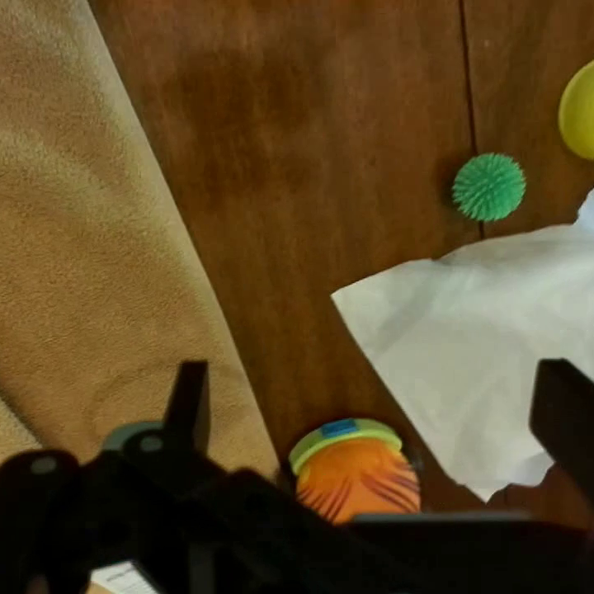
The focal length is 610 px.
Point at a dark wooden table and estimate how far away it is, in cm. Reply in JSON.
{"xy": [257, 164], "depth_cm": 35.2}
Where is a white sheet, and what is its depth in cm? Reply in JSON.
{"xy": [497, 322], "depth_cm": 37.7}
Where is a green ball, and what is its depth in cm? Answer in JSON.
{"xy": [488, 188], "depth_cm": 34.3}
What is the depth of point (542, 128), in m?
0.36
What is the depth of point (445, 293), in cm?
37.3
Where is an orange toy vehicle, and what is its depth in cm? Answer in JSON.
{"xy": [355, 483], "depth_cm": 36.3}
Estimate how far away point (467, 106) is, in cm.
35.3
